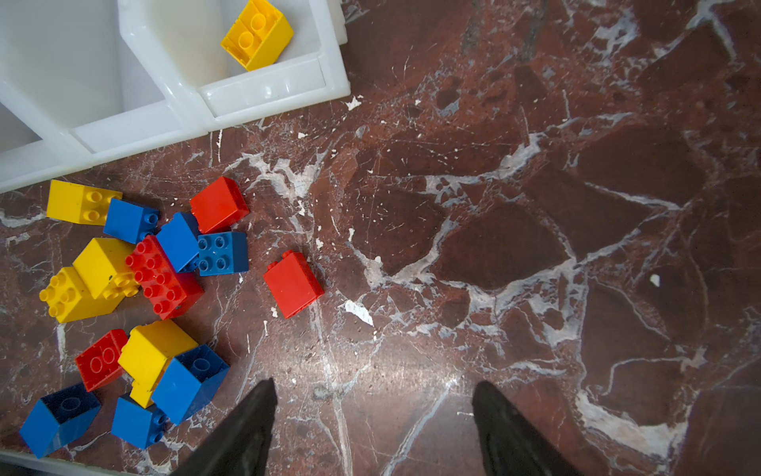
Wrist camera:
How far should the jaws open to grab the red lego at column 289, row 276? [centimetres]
approximately 3.5 centimetres
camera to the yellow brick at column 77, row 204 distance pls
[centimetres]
approximately 23.4 centimetres
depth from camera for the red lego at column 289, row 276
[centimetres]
approximately 21.0 centimetres
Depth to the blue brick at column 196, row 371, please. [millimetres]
approximately 217 millimetres
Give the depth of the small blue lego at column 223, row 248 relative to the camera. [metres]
approximately 0.219 metres
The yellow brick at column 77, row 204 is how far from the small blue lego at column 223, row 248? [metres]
approximately 0.142 metres
